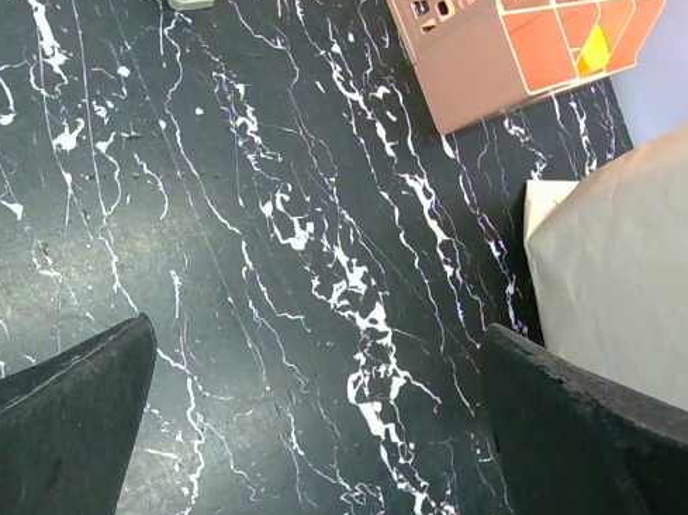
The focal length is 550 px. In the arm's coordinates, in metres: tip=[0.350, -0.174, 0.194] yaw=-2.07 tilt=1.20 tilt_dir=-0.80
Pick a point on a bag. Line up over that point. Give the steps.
Bag: pixel (683, 290)
Going straight down, the gripper lands at: (117, 362)
Offset right in the image ≈ 0.329 m
Offset up in the image ≈ 0.053 m
Image right, in the arm's axes = (cos(yaw), sin(yaw)) = (cos(-2.07), sin(-2.07)) = (-0.479, -0.878)
Image up, in the arm's axes = (-sin(yaw), cos(yaw)) = (0.878, -0.479)
Move = offset right * image right + offset up * image up = 0.329 * (-0.479, -0.878) + 0.053 * (0.878, -0.479) = (-0.111, -0.314) m
New position = tip + move = (0.350, -0.174) + (-0.111, -0.314) = (0.239, -0.488) m
Length of the move = sqrt((-0.111)^2 + (-0.314)^2) = 0.333 m
Lined up to begin with (within 0.02 m)? 0.333 >= 0.02, so no
